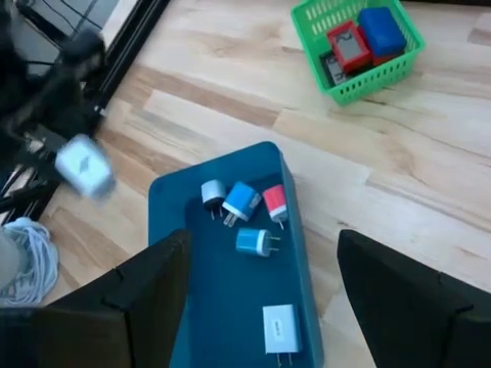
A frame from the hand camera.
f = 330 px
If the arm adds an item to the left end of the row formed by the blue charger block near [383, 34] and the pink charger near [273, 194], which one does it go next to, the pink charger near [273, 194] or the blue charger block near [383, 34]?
The pink charger
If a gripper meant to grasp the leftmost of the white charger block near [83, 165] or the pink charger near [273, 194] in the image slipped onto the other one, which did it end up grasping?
The pink charger
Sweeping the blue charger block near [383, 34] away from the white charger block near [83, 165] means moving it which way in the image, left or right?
Right
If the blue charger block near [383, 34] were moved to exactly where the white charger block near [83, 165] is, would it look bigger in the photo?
Yes
